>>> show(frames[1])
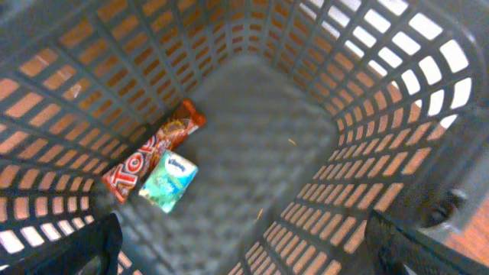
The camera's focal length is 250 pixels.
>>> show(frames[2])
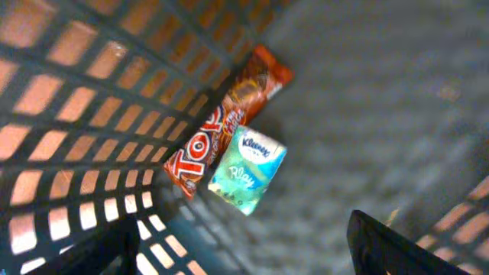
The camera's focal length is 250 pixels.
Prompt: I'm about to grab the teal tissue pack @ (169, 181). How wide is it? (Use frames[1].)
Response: 0.054 m

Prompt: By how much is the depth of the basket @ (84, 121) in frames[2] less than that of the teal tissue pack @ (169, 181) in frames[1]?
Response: 0.173 m

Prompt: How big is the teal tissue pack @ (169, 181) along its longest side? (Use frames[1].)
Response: 0.076 m

